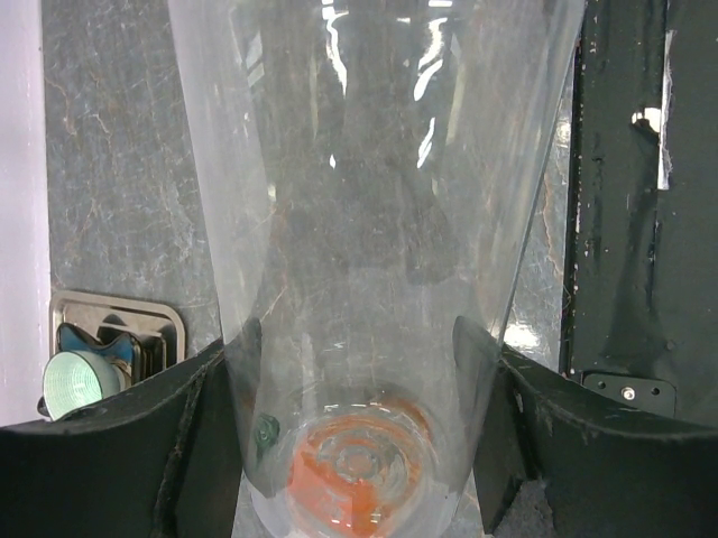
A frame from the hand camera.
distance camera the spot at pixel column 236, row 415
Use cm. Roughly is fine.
11 centimeters
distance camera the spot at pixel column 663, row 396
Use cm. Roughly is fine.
36 centimeters
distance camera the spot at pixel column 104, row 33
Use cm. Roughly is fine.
58 centimeters
